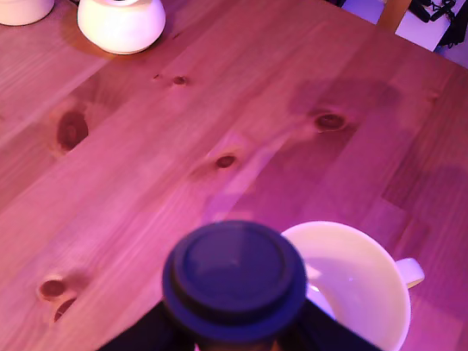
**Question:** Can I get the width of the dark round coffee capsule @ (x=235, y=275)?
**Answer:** Width-wise, the dark round coffee capsule @ (x=235, y=275) comes in at 3 centimeters.

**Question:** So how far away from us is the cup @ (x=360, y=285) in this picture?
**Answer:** From where the picture was taken, the cup @ (x=360, y=285) is about 23 centimeters away.

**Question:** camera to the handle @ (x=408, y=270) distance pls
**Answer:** In camera coordinates, the handle @ (x=408, y=270) has a depth of 22 centimeters.

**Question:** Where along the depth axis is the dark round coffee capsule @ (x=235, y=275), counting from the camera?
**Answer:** The z-distance from the camera to the dark round coffee capsule @ (x=235, y=275) is 8 centimeters.

